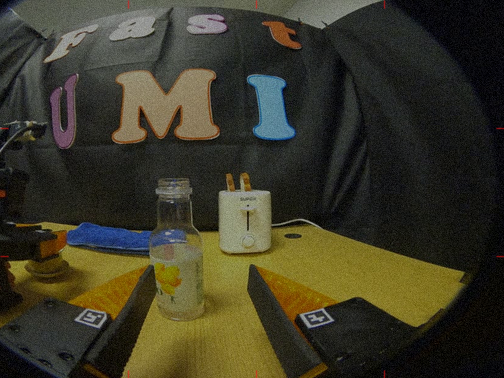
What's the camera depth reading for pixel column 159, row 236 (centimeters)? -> 18.9cm.
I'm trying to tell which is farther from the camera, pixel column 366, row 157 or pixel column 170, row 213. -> Pixel column 366, row 157.
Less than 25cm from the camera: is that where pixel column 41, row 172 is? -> No.
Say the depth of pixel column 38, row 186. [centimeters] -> 45.4cm.
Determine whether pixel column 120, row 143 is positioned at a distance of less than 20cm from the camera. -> No.
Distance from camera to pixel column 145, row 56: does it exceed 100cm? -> No.
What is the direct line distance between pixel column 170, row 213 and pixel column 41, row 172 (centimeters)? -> 82.2cm.
